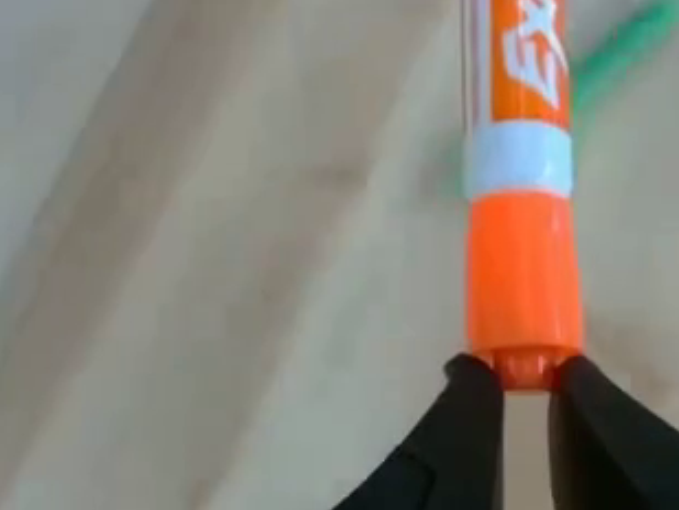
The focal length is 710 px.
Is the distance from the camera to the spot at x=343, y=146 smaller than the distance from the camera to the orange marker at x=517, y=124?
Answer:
No.
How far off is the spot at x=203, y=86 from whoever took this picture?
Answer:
Estimated at 0.198 meters.
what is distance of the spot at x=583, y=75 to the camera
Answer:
About 0.181 meters from the camera.
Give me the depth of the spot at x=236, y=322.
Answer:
Around 0.177 meters.
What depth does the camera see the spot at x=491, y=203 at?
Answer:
I'd estimate 0.099 meters.
